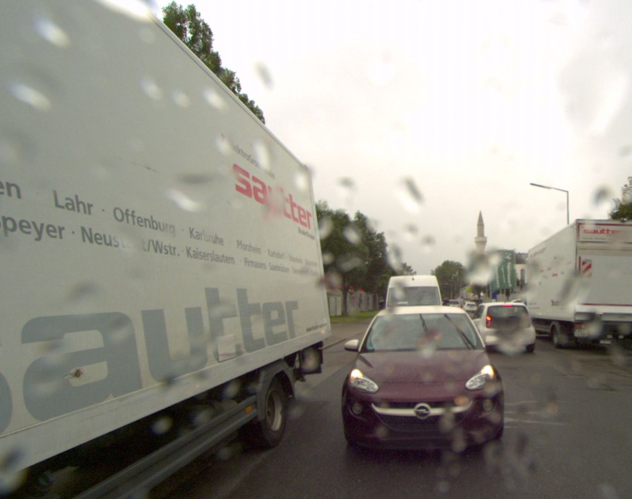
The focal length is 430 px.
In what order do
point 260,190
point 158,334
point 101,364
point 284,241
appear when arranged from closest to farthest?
point 101,364 → point 158,334 → point 260,190 → point 284,241

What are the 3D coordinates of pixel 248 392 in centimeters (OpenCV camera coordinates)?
(-61, 140, 437)

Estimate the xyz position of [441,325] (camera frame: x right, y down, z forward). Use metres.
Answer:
(1.59, 0.95, 5.20)

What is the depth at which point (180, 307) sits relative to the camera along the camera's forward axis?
334cm

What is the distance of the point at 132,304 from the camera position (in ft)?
9.51

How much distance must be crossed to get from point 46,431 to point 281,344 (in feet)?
9.69

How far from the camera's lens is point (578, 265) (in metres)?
10.2

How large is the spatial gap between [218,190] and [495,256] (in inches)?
1923

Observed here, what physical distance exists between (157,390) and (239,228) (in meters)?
1.90

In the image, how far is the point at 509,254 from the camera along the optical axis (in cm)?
4085

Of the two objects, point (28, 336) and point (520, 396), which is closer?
point (28, 336)

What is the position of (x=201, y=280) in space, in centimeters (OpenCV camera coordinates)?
(-82, 26, 366)

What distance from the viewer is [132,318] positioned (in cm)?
287

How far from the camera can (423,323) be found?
214 inches

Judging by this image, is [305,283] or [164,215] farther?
[305,283]

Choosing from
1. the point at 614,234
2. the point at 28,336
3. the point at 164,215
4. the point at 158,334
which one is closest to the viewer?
the point at 28,336

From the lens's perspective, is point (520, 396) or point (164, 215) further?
point (520, 396)

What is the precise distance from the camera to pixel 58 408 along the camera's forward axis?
2.27 meters

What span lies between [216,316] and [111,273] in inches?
43.2

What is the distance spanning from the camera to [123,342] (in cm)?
275

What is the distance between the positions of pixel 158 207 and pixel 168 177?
0.26 m

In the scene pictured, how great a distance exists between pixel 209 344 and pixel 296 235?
2931 mm

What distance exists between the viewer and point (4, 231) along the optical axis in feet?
7.40
